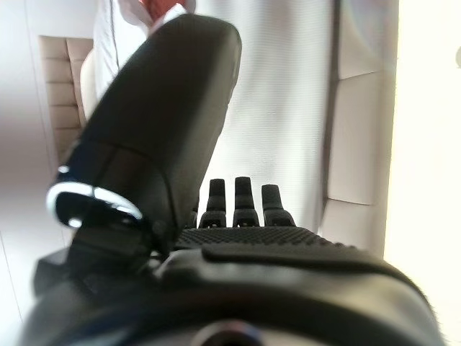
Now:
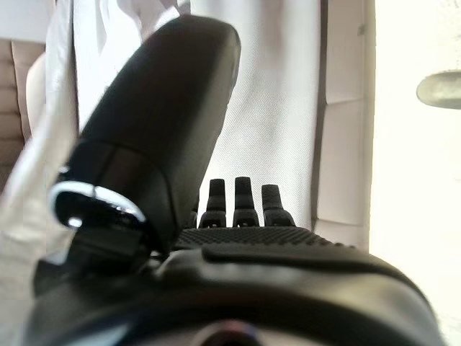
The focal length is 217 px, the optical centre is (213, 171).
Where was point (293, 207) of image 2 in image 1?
[302, 183]
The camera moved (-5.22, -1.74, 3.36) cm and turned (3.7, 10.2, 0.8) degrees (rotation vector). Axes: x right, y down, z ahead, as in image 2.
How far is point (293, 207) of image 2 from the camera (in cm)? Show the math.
In image 1: (302, 183)
Lens distortion: small
With the camera's turn undone = (302, 183) rotated by (-3.7, -10.2, -0.8) degrees = (260, 195)
Shift in x = 260 − 293 = -33 px
Pixels from centre = 260 − 213 = 47 px
Depth = (focal length × move right − pixels from centre × move ahead) / shift = (217 × (-5.22) − 47 × 3.36) / (-33) = (-1132.74 − 157.92) / (-33) = -1290.66 / (-33) = 39.1 cm
